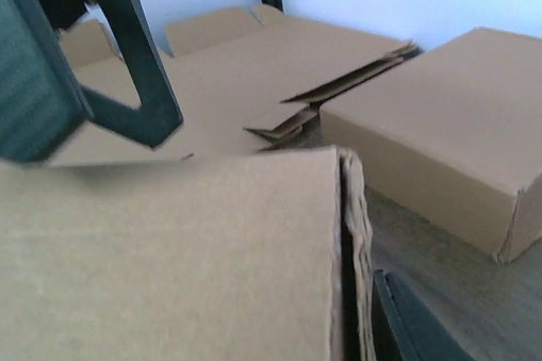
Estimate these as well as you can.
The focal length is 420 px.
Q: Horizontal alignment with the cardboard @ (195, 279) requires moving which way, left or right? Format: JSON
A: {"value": "left"}
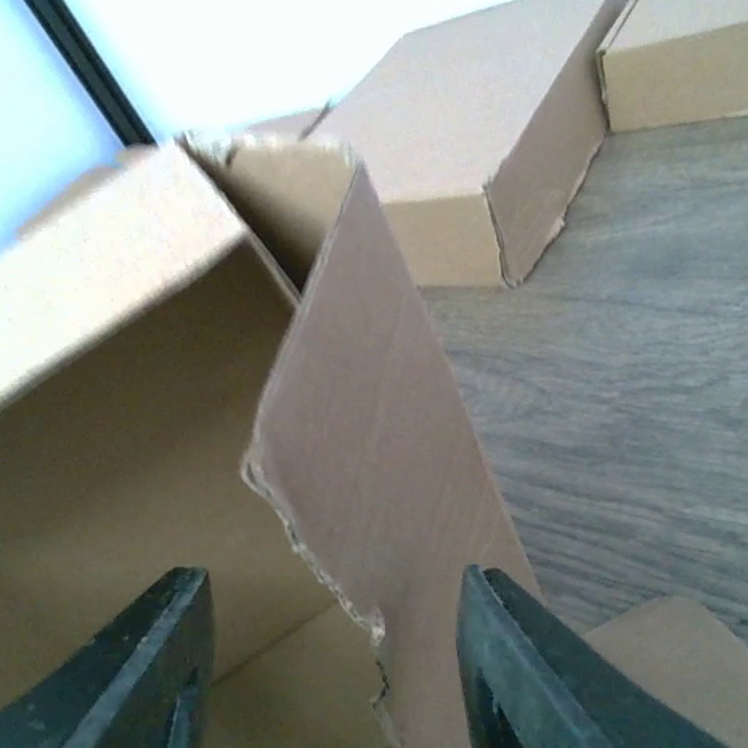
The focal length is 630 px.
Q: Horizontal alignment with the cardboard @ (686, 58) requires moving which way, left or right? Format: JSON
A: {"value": "right"}
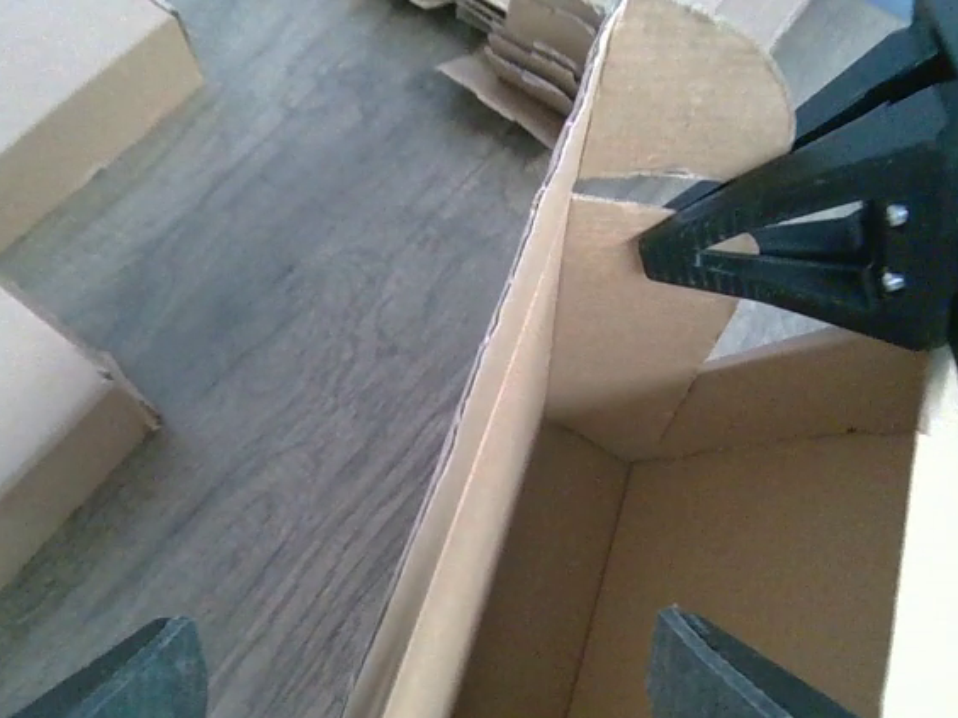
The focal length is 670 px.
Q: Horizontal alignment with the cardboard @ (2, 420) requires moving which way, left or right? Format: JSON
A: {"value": "left"}
